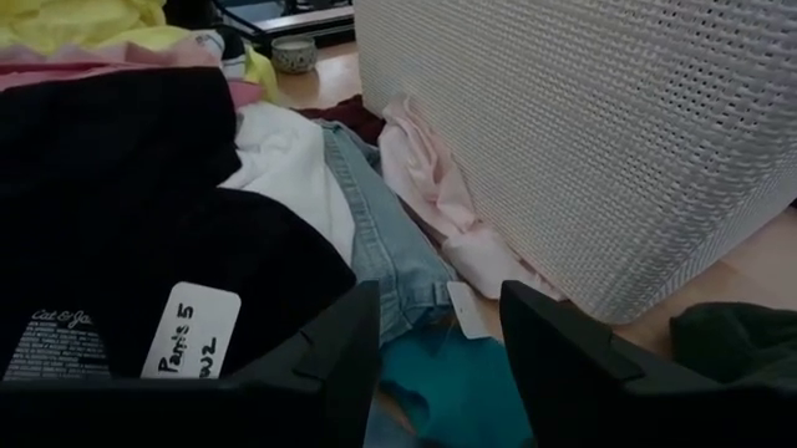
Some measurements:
Left or right: which direction should I push the dark green garment near (x=735, y=337) to close its gap with the photo's centre line? left
Should the camera pan right to bring the dark green garment near (x=735, y=337) to the centre of the shot? yes
Would you disagree or agree that, from the camera's view, the white tag near (x=201, y=311) is not on the gripper's right? agree
